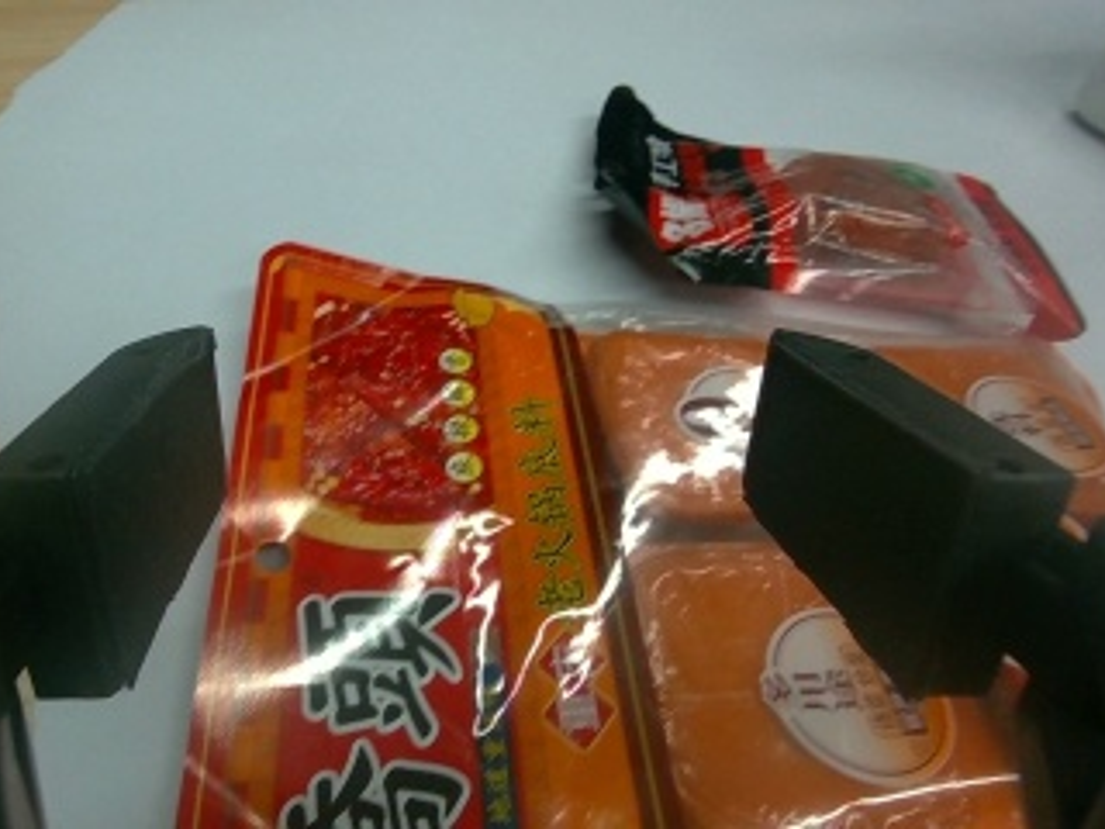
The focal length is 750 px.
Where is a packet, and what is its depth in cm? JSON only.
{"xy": [851, 229], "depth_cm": 24.6}
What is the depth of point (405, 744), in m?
0.14
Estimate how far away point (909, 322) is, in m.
0.25
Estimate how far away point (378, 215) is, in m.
0.26
